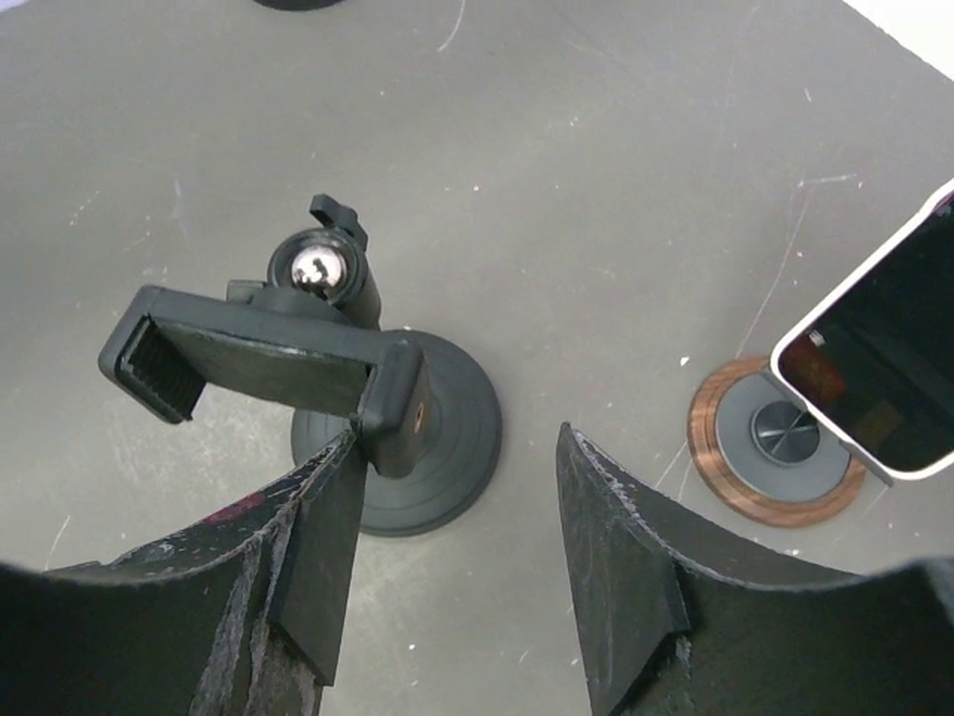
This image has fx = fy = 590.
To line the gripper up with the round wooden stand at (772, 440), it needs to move 15.9 cm to the right.
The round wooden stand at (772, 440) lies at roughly 30.3 cm from the camera.
